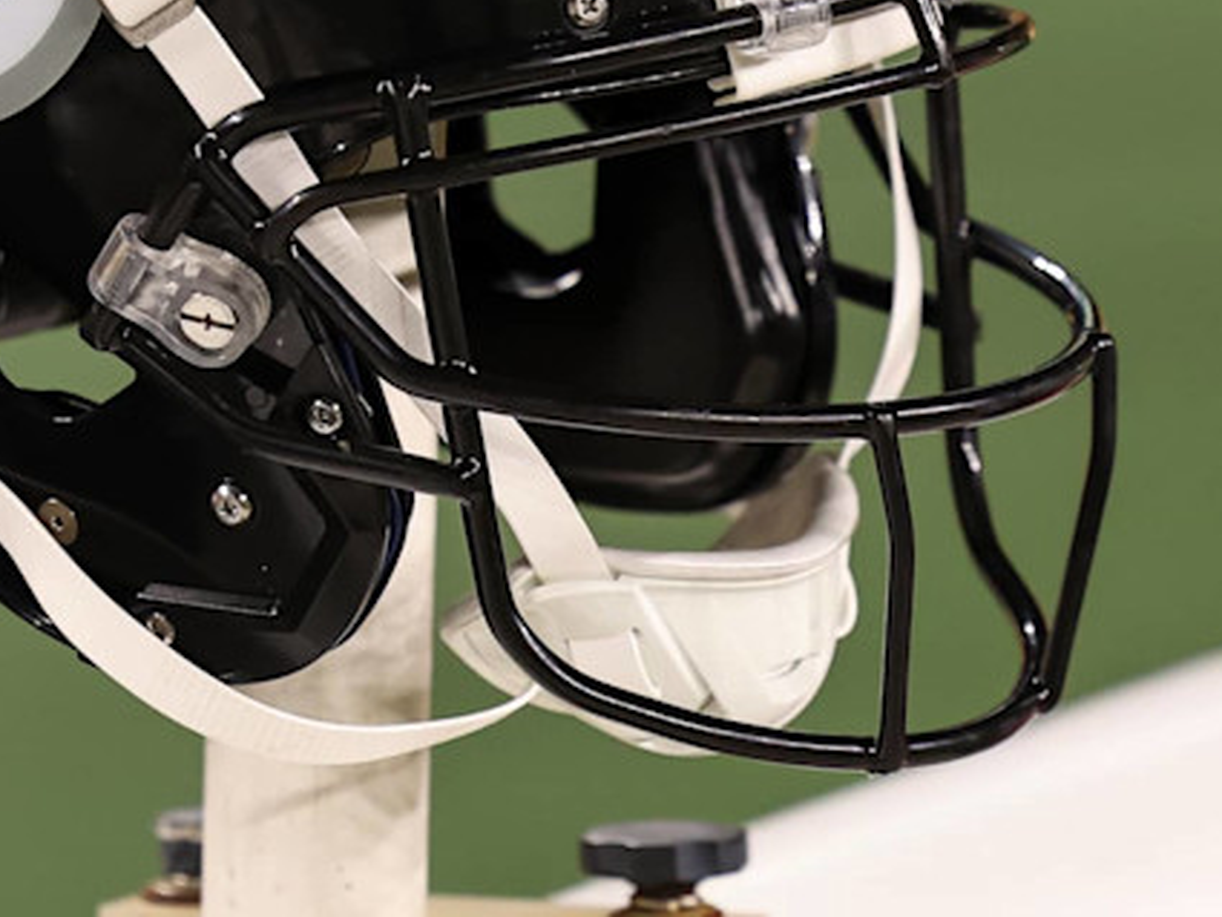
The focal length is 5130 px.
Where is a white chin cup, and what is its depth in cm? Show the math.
Pixel: (700, 613)
Opposite edges: (481, 676), (846, 570)
Apparent size = √((846 − 481)² + (676 − 570)²) = 380 px
Actual size ≈ 7.7 cm
Depth = focal length × actual size ÷ apparent size = 5130 × 7.7 ÷ 380 = 104.0 cm
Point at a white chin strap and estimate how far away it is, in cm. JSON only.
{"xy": [562, 576], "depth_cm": 102.6}
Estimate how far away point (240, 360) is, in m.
1.023
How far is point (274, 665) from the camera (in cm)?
103.9
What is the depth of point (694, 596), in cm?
103.4
